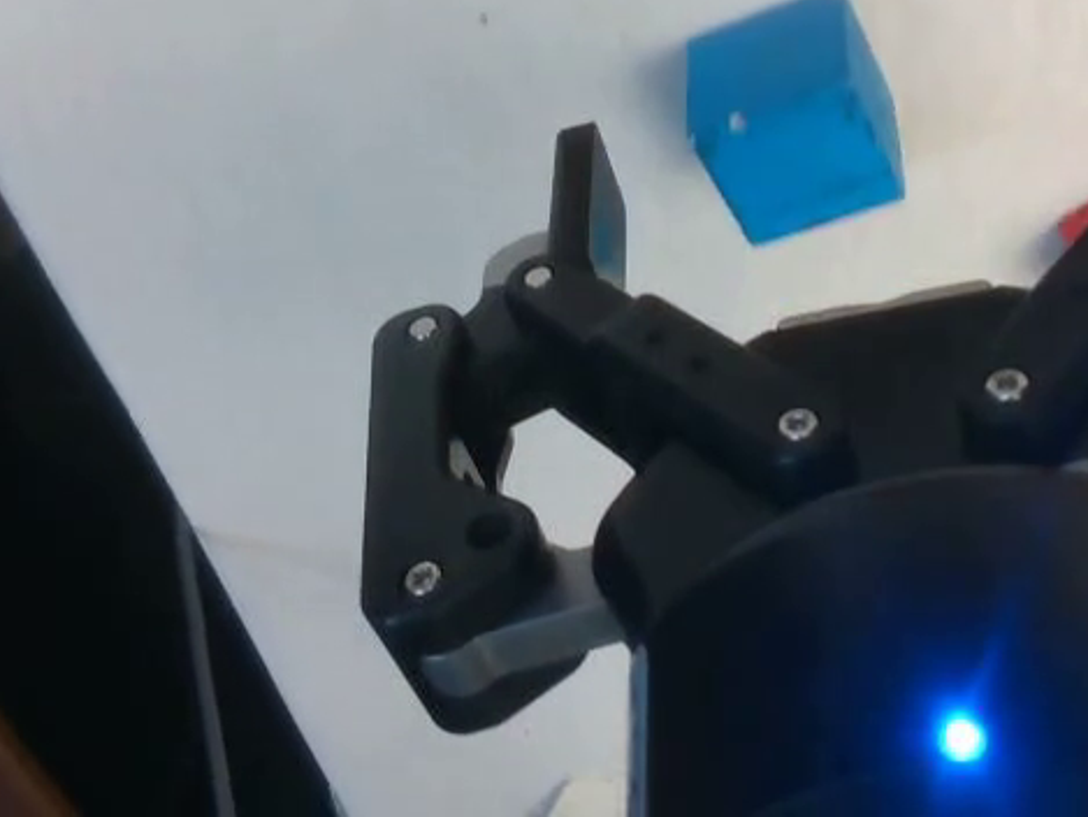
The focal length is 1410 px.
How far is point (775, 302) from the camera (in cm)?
51.4
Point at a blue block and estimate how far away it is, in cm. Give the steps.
Location: (792, 114)
Opposite edges: (753, 17), (829, 219)
Apparent size = √((829 - 753)² + (219 - 17)²) = 216 px
Physical size ≈ 6.5 cm
Depth = focal length · physical size / apparent size = 1410 · 6.5 / 216 = 42.4 cm
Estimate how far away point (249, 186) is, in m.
0.483
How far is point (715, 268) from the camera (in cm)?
50.3
